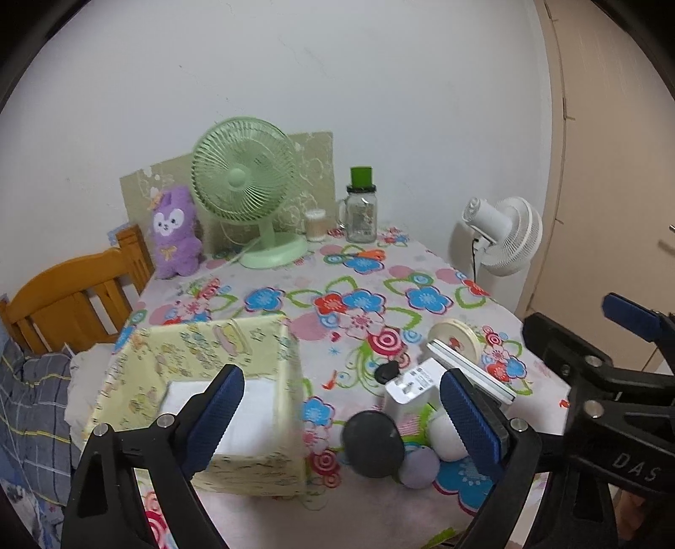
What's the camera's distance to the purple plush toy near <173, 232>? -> 509 millimeters
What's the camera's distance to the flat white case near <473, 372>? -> 246 millimeters
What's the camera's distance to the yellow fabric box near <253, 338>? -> 261 millimeters
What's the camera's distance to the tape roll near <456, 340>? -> 271 millimeters
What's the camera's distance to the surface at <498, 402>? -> 217 millimeters
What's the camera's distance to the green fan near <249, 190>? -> 423 millimeters
